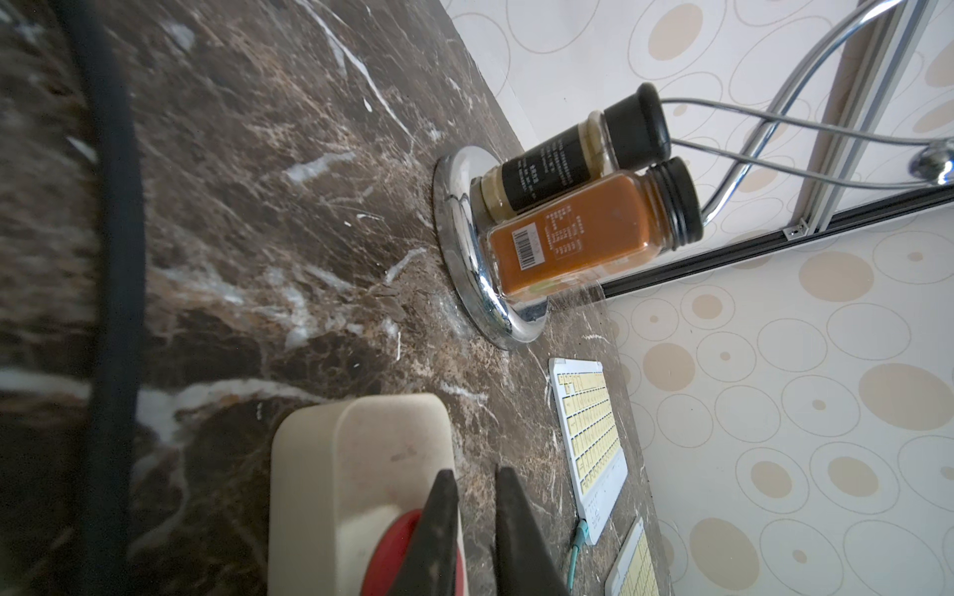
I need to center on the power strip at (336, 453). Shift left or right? left
